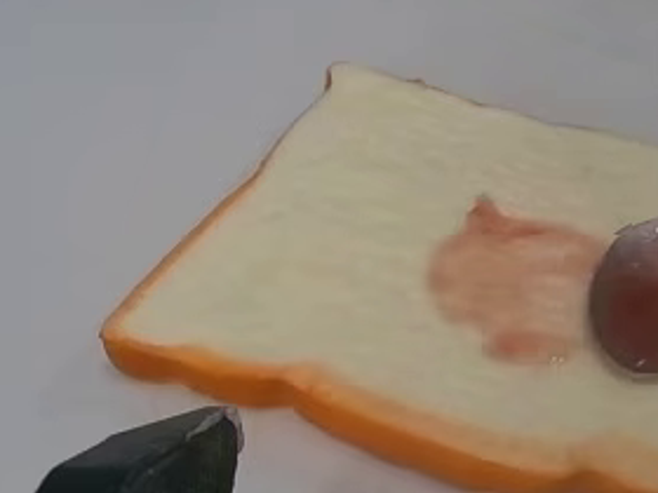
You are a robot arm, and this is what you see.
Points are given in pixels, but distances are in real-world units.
The distance from point [459, 62] to point [616, 170] is 0.08 m.
Looking through the camera, point [353, 59] is about 0.29 m away.
From where the picture was taken, point [635, 55] is about 0.28 m away.
Measured from the camera, point [135, 400] is 0.19 m away.
Point [459, 62] has a depth from the camera of 0.28 m.
The camera is separated from point [106, 292] by 0.22 m.
Of point [520, 299] and point [616, 170], the one farther from the camera is point [616, 170].
